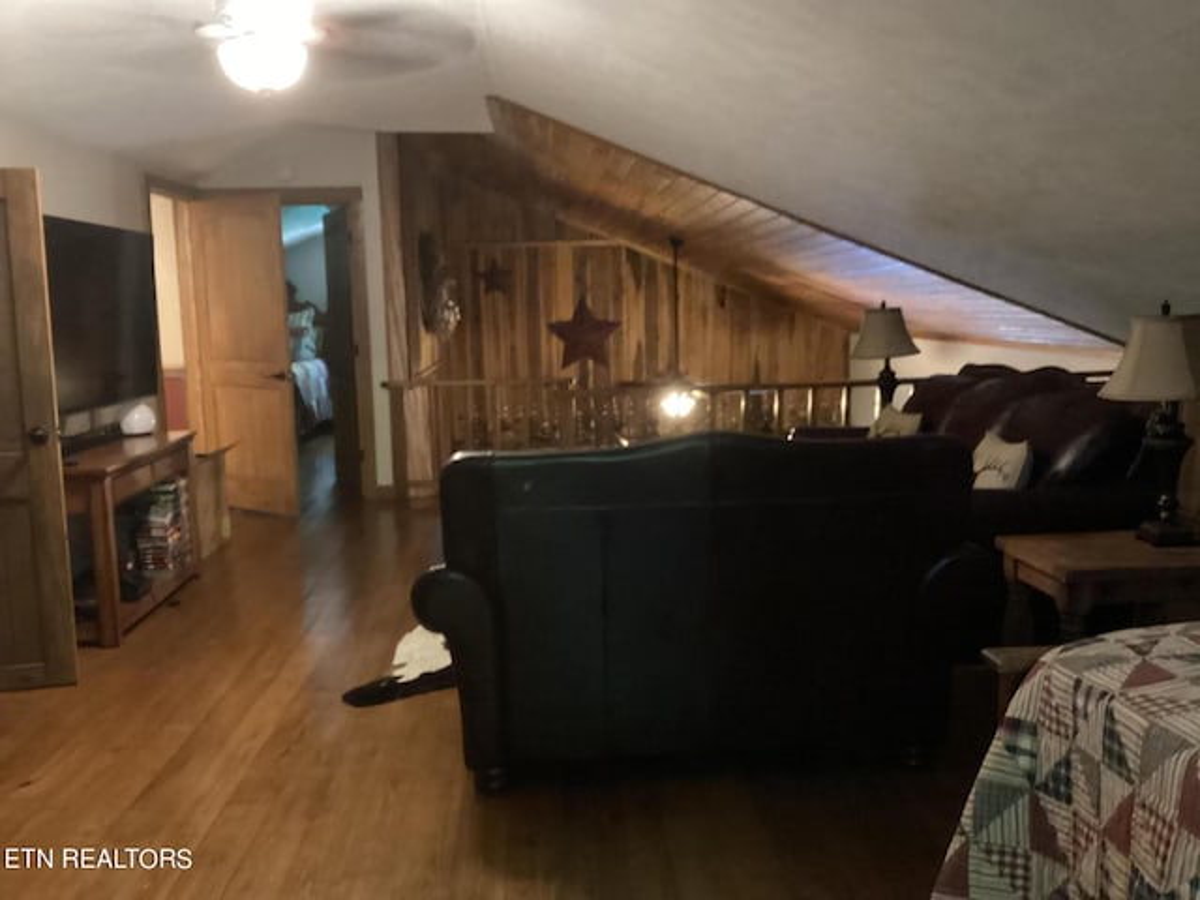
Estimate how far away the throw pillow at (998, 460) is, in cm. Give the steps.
Opposite edges: (991, 430), (991, 490)
Real size ≈ 21.1 cm
Apparent size = 490 − 430 = 60 px
Focal length ≈ 990 px
Distance = focal length × real size ÷ apparent size = 990 × 21.1 ÷ 60 = 348.1 cm
